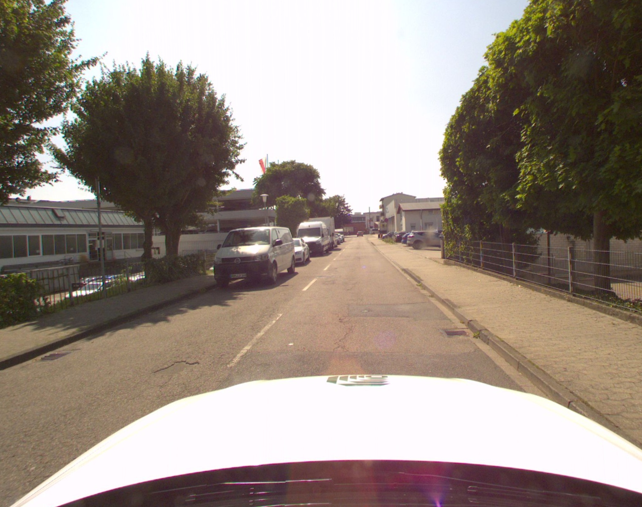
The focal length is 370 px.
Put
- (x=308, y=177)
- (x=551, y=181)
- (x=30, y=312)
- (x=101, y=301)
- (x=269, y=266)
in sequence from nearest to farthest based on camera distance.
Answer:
(x=551, y=181) < (x=30, y=312) < (x=101, y=301) < (x=269, y=266) < (x=308, y=177)

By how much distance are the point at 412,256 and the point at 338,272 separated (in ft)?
31.8

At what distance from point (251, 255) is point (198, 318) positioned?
173 inches

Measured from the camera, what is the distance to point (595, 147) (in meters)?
5.74

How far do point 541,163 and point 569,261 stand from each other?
6.47ft

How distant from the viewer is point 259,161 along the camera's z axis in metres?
56.2

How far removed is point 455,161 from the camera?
13220 millimetres

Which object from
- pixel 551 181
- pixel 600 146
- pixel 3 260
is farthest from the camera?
pixel 3 260

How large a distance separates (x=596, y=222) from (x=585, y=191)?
0.87 m

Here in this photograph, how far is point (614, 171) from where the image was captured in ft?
17.7

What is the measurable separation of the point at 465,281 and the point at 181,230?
12.5 metres

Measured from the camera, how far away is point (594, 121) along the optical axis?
5.17 m

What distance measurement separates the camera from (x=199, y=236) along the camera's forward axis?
5835 cm

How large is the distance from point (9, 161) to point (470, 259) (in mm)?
13073

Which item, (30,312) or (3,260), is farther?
(3,260)

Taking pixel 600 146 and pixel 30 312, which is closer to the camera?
pixel 600 146

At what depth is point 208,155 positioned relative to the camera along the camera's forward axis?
42.9ft

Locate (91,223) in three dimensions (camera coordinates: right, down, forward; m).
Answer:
(-25.18, -3.36, 43.61)

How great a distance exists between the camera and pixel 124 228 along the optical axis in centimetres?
4764

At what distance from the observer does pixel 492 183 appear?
9794 millimetres

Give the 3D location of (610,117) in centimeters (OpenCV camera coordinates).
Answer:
(421, -194, 498)

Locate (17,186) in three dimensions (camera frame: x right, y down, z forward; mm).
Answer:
(-6871, -1532, 9097)
